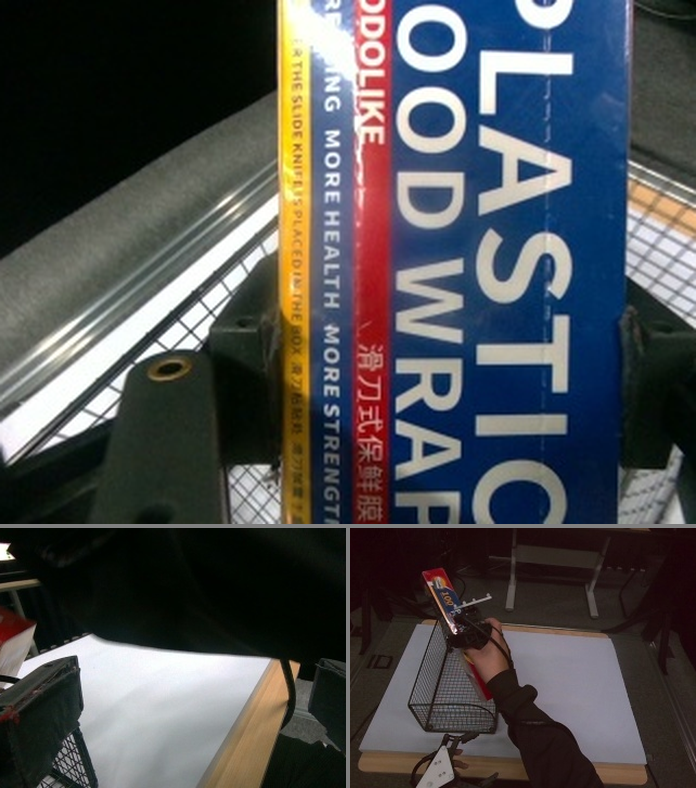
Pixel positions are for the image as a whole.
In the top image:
What's the distance from my viewpoint to the box @ 488,263?
A. 2.8 cm B. 6.0 cm C. 1.4 cm D. 12.6 cm
Answer: B
camera to the surface at 395,138 distance pls
A. 11.0 cm B. 6.0 cm
Answer: B
Camera distance of the surface at 664,422?
A. 3.7 cm B. 6.4 cm
Answer: B
Guess how far the surface at 582,289 is from the lens.
A. 3.2 cm B. 6.0 cm C. 20.5 cm D. 11.1 cm
Answer: B
So how far is the surface at 395,138 from the surface at 244,414?
A. 8.6 cm B. 4.2 cm C. 2.1 cm
Answer: B
In this picture, how far from the camera is the surface at 374,226?
A. 12.7 cm B. 6.1 cm C. 26.5 cm D. 2.9 cm
Answer: B
What's the camera depth reading for the surface at 244,414?
A. 10.4 cm B. 16.5 cm C. 6.6 cm
Answer: C
Find the distance between the surface at 374,226 and the box @ 488,263.
A. 2.8 cm B. 5.1 cm C. 1.5 cm
Answer: C
